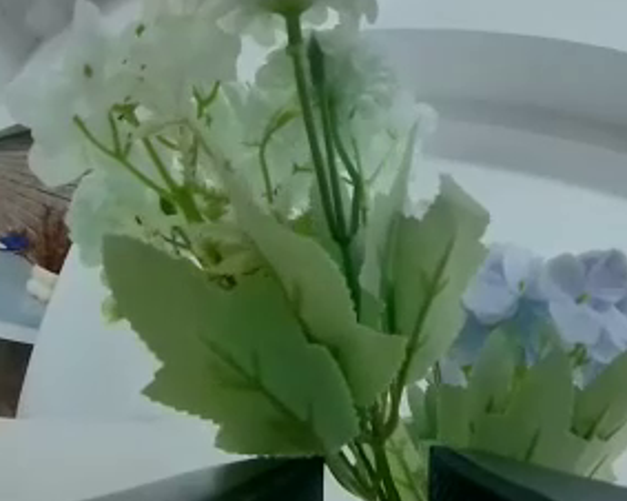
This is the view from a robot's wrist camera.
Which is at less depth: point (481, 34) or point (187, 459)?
The nearer one is point (187, 459).
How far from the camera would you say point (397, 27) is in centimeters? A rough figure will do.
The depth is 51 cm.
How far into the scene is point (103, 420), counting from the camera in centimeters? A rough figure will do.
Estimated at 43 cm.
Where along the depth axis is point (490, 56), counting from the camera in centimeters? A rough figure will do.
It's about 46 cm away.
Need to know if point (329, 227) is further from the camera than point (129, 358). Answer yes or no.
no
